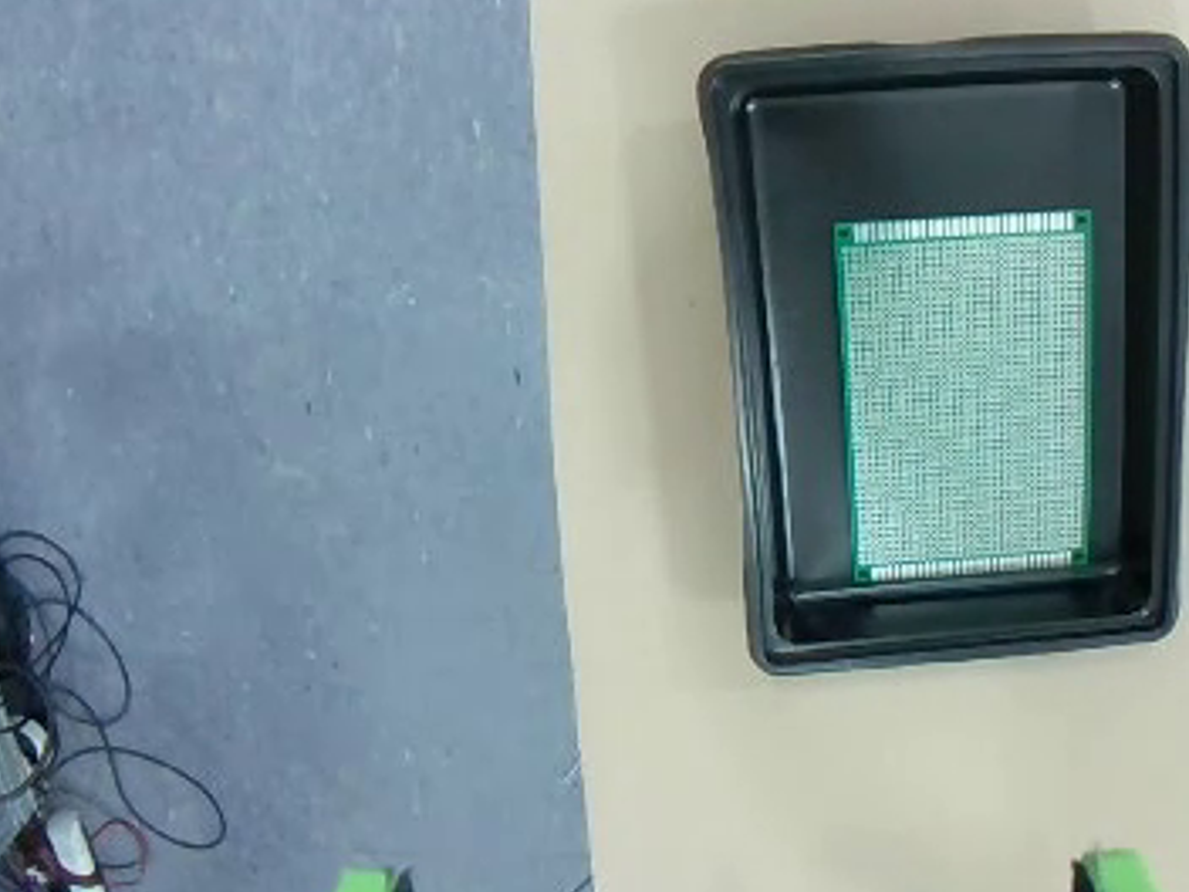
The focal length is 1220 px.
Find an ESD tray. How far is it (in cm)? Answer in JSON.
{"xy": [947, 65], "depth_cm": 31.8}
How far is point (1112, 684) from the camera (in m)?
0.423
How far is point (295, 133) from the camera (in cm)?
117.7
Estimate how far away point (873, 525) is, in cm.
39.7
